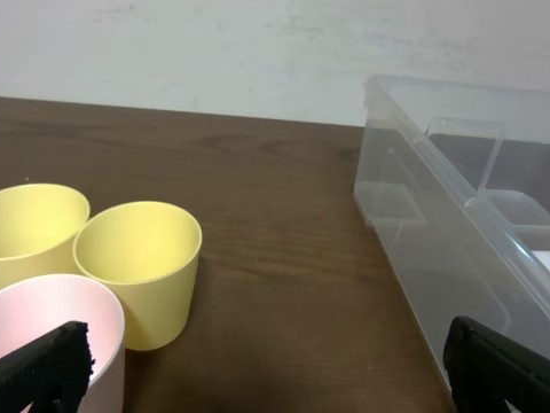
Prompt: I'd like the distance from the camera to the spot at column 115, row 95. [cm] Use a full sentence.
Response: The z-distance from the camera to the spot at column 115, row 95 is 57.2 centimetres.

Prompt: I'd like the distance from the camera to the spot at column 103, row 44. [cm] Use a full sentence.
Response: The z-distance from the camera to the spot at column 103, row 44 is 52.9 centimetres.

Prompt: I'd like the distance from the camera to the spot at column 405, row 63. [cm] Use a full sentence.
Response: The z-distance from the camera to the spot at column 405, row 63 is 57.4 centimetres.

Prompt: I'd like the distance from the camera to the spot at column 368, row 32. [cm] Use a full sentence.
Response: The z-distance from the camera to the spot at column 368, row 32 is 54.4 centimetres.

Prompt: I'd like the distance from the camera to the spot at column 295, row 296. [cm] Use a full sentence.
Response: The z-distance from the camera to the spot at column 295, row 296 is 31.9 centimetres.

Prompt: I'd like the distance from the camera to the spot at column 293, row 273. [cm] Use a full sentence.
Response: The z-distance from the camera to the spot at column 293, row 273 is 34.1 centimetres.

